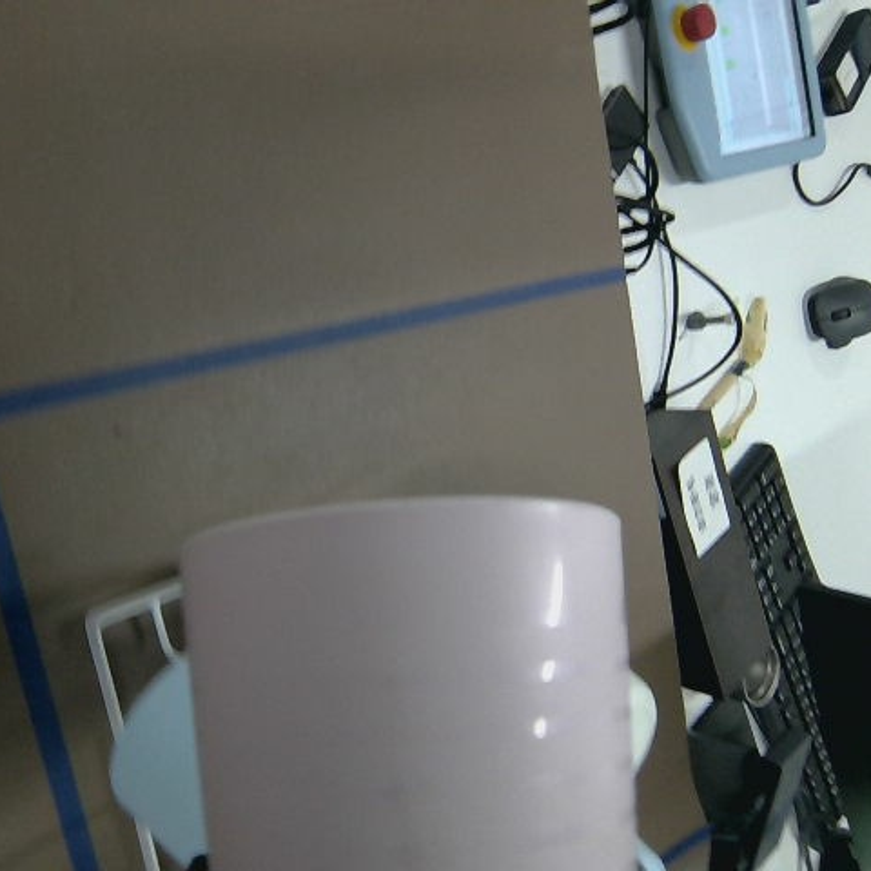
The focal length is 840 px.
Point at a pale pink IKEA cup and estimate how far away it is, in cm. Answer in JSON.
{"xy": [409, 670], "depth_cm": 10.9}
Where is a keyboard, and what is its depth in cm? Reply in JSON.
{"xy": [781, 563], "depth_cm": 81.0}
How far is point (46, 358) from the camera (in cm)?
33.0
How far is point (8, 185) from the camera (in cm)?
32.0
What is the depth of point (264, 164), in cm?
38.2
